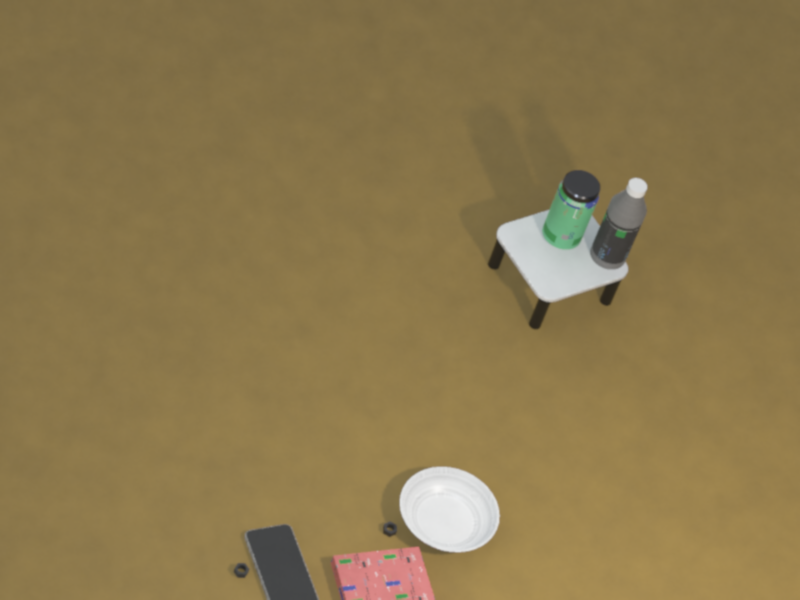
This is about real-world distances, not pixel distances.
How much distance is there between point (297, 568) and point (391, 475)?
0.242 m

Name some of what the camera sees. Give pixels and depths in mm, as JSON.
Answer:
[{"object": "jar", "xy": [571, 209], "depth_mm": 4423}]

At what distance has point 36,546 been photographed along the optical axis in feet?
13.244

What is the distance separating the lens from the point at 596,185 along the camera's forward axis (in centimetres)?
442.6

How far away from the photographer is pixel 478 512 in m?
4.233

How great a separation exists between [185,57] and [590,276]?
0.795 m

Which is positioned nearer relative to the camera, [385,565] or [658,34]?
[385,565]

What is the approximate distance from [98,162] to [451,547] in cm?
88.5

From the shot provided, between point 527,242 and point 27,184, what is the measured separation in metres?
0.805

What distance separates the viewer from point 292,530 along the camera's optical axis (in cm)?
414.2

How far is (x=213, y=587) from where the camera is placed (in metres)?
4.059

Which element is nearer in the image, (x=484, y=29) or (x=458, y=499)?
(x=458, y=499)

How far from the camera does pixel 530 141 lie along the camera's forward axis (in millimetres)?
4757

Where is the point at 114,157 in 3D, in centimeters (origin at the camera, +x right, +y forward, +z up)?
(-46.3, 453.2, 23.1)

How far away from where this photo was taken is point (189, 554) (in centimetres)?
408.5

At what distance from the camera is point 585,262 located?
4497 mm

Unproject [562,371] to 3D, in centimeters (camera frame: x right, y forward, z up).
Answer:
(25.9, 445.6, -11.4)

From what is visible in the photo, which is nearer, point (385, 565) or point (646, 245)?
point (385, 565)
